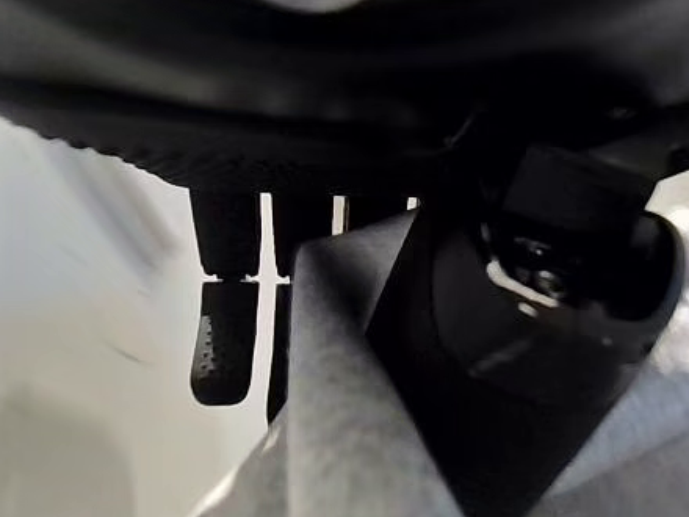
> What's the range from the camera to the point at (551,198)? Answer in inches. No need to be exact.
3 in
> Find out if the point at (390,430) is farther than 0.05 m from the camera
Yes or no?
yes
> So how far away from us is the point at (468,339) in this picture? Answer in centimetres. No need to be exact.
7 cm
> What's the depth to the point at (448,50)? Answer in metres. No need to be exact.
0.07 m
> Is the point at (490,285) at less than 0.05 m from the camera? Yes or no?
no
